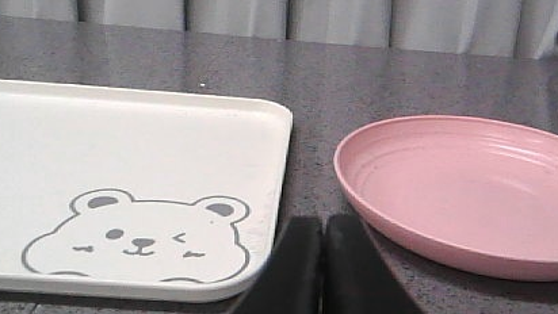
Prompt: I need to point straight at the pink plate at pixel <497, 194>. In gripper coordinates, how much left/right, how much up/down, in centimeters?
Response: Right: 11.7 centimeters; down: 14.9 centimeters

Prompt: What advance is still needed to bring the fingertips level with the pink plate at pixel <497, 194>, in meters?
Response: Roughly 0.289 meters

